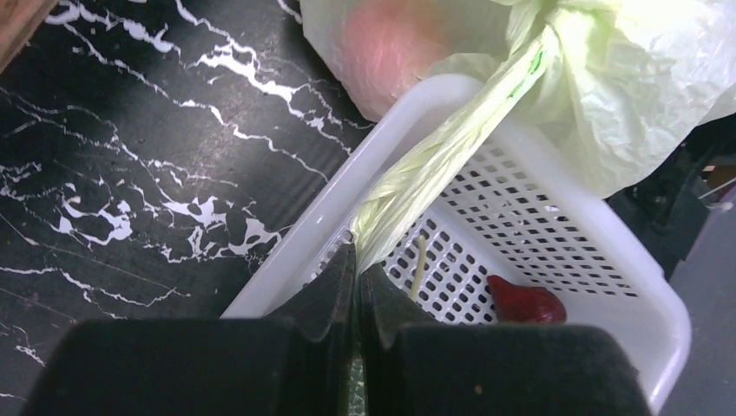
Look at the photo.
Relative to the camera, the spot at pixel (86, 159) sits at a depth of 22.7 cm.
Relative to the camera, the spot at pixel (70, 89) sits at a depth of 22.2 cm.
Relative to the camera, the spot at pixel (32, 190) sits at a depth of 22.0 cm.
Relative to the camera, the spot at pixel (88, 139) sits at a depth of 22.6 cm.
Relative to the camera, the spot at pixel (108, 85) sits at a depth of 22.7 cm.
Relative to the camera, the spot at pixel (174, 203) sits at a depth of 24.4 cm.
